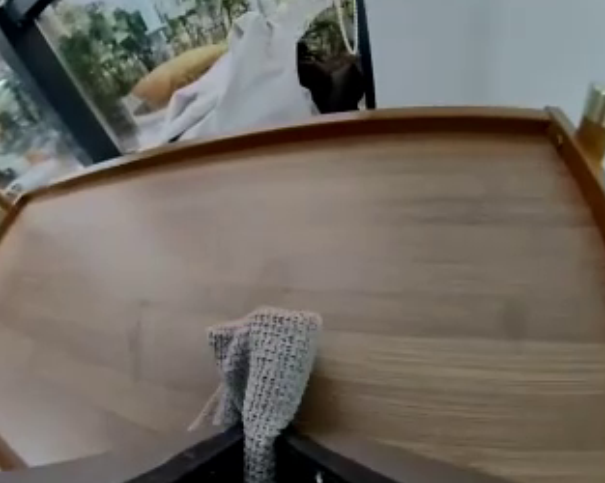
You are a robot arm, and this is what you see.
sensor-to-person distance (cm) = not visible
distant one of the spot at pixel 288,84, the spot at pixel 480,302 = spot at pixel 288,84
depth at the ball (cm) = not in the image
